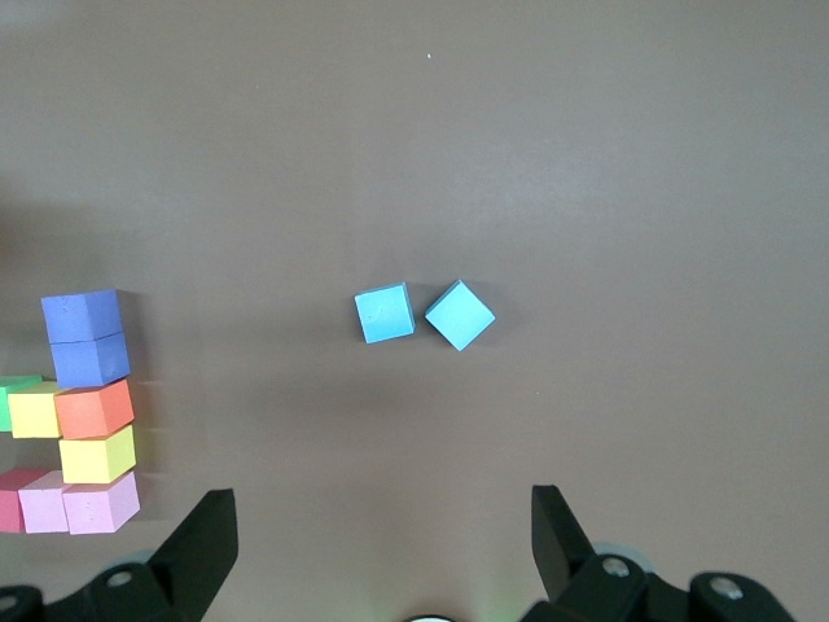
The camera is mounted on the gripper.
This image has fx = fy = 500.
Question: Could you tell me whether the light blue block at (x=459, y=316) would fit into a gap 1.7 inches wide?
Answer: No

